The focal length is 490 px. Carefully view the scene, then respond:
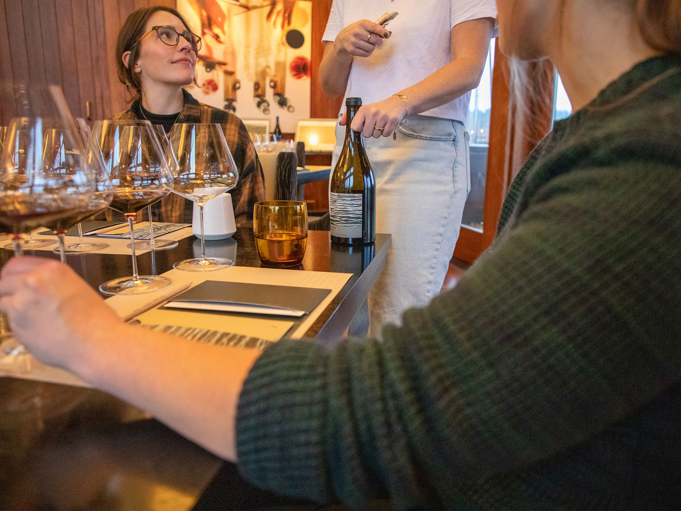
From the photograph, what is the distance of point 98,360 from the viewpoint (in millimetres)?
424

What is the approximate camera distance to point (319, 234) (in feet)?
3.97

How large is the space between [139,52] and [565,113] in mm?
2258

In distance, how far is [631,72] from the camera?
18.1 inches

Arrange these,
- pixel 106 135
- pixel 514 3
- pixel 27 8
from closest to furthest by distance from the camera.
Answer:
pixel 514 3 < pixel 106 135 < pixel 27 8

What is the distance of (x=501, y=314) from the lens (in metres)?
0.37

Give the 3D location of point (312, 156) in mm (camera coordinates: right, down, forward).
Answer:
(-301, -1055, 5243)

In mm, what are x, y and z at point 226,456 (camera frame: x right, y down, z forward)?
(-90, 158, 391)

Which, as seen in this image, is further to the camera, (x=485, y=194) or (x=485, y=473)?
(x=485, y=194)

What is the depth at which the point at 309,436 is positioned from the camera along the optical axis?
14.7 inches

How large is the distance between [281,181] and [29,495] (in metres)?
2.11

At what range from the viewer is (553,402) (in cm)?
36

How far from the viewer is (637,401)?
15.1 inches

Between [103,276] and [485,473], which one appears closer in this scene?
[485,473]

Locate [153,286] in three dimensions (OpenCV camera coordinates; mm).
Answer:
(-287, 48, 762)

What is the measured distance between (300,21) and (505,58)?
4.48 m

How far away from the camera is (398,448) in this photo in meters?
0.37

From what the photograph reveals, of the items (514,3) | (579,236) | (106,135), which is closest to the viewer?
(579,236)

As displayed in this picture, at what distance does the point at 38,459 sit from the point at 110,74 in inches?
216

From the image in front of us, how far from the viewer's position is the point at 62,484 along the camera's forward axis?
359 mm

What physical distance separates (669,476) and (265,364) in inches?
14.7

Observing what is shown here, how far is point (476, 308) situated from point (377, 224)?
3.55 ft
